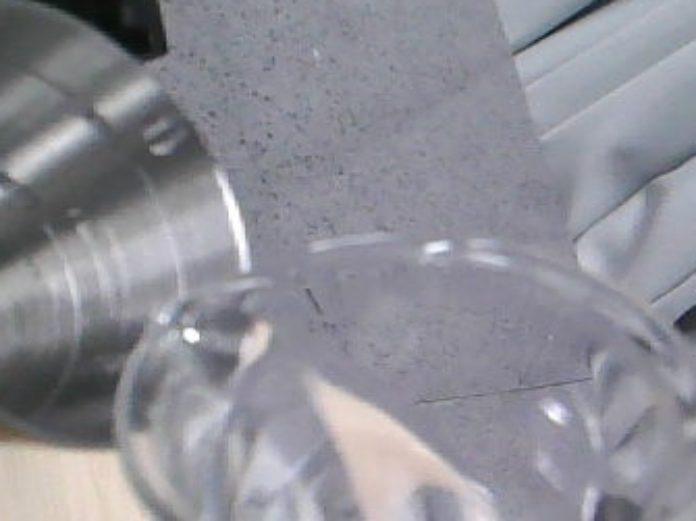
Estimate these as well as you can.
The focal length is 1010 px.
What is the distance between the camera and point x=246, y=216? 35.9 centimetres.
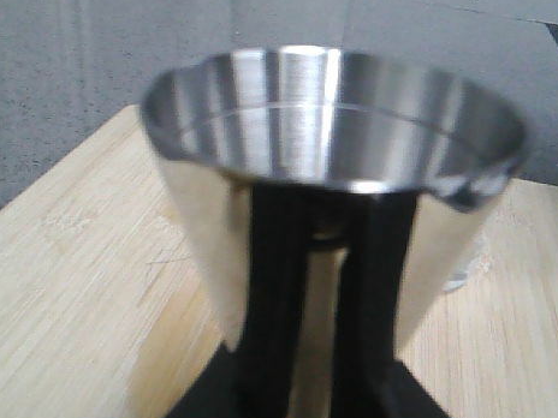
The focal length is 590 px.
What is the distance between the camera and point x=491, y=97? 8.0 centimetres.
